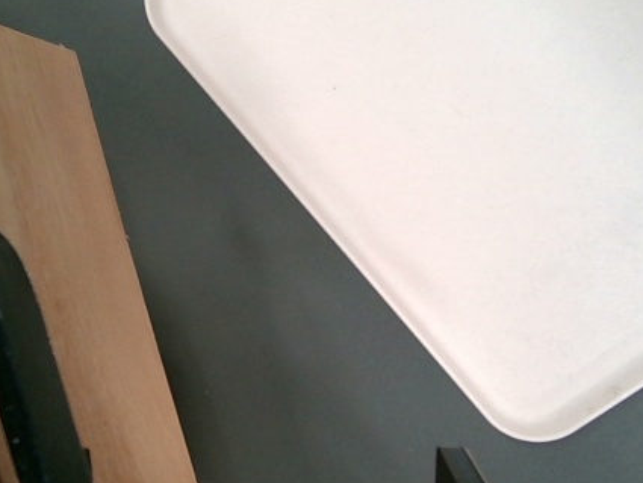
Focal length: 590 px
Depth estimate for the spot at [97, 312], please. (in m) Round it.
0.21 metres
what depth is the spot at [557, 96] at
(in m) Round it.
0.33 metres
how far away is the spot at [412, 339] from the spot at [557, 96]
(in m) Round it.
0.16 metres
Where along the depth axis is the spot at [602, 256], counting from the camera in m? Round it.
0.34 metres
